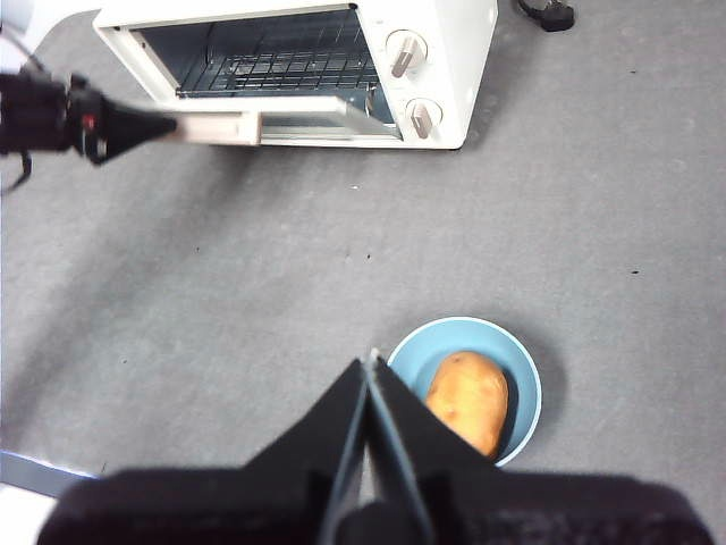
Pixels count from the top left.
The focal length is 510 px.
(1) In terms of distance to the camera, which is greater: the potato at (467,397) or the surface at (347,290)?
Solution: the surface at (347,290)
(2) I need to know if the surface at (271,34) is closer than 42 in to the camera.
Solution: yes
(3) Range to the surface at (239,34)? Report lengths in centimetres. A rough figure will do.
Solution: 59 cm
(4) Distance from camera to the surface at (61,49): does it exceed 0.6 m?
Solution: yes
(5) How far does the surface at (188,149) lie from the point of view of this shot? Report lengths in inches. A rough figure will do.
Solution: 28 in
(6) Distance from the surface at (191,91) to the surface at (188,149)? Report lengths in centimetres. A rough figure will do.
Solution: 12 cm
